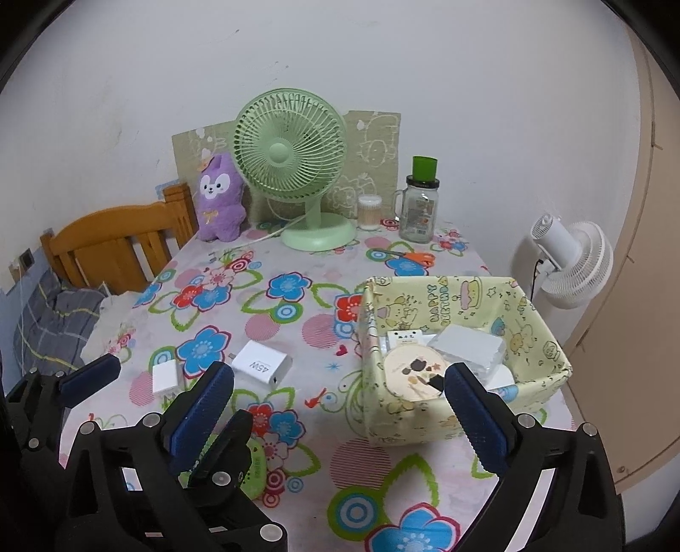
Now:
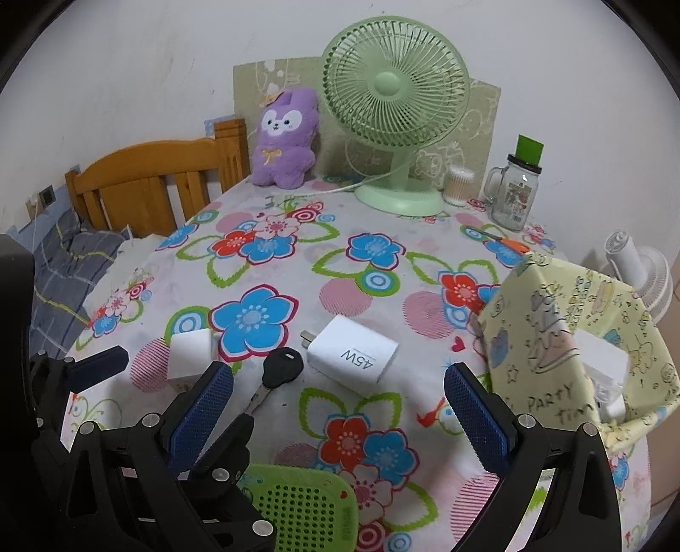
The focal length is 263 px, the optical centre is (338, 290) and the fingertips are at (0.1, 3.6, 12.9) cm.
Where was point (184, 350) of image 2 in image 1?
[161, 374]
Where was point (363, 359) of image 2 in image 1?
[263, 366]
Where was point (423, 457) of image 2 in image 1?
[308, 427]
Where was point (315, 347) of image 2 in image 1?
[235, 362]
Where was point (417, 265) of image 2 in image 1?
[318, 294]
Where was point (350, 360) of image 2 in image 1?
[255, 368]
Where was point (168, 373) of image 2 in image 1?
[153, 391]
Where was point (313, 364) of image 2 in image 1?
[238, 374]
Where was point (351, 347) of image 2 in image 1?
[256, 360]
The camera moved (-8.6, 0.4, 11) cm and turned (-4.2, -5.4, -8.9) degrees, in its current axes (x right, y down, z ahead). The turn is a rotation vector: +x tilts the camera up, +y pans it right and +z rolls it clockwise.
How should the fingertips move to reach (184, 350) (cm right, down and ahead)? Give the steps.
Match in image 1: (161, 374)
Lens distortion: too large to triangulate
Estimated depth ≈ 17.7 cm
Right of the camera ≈ -12.1 cm
Down from the camera ≈ 4.7 cm
Offset = (right, down, depth) - fingertips = (-12.1, 4.7, 17.7) - (0.1, 3.6, 12.9) = (-12.2, 1.1, 4.8) cm
Between the fingers? no
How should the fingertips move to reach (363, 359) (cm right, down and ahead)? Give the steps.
Match in image 1: (263, 366)
Lens distortion: too large to triangulate
Estimated depth ≈ 18.0 cm
Right of the camera ≈ 1.8 cm
Down from the camera ≈ 4.9 cm
Offset = (right, down, depth) - fingertips = (1.8, 4.9, 18.0) - (0.1, 3.6, 12.9) = (1.7, 1.3, 5.1) cm
Between the fingers? no
